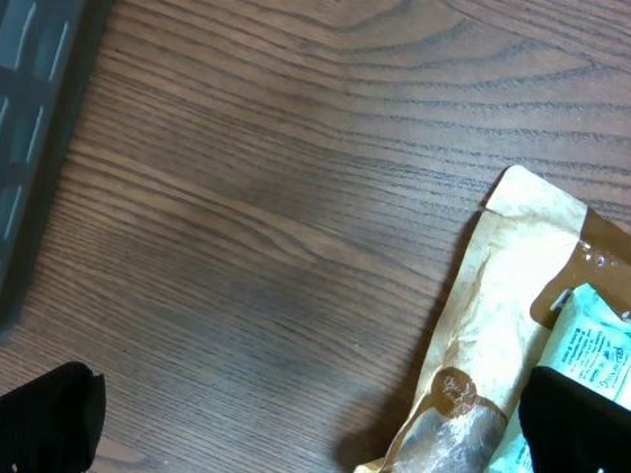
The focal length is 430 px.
**Say whether the spot at pixel (358, 401) sits closer to the lens than the beige bag at pixel (510, 302) does. Yes or no?**
no

**At what distance from the camera does the spot at pixel (168, 419) appear? Answer in a sentence.**
The spot at pixel (168, 419) sits about 0.244m away.

**Please give distance of the spot at pixel (367, 126) from the beige bag at pixel (510, 302). Tell me briefly.**
Estimated: 0.109m.

**Where along the depth axis is the spot at pixel (367, 126), counting from the camera? Tell me briefly.**
Somewhere near 0.216m.

